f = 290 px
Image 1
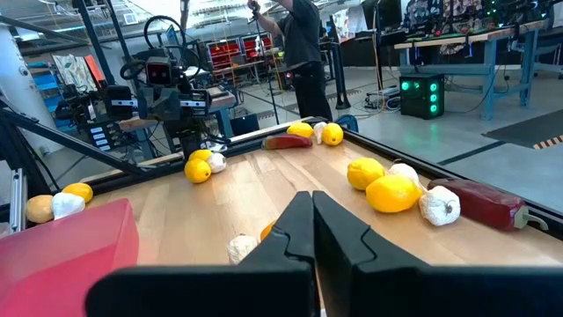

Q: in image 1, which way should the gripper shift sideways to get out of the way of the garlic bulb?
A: Left
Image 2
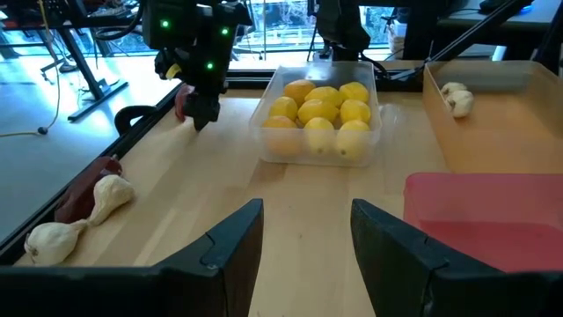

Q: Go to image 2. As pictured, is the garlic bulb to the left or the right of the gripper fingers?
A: Left
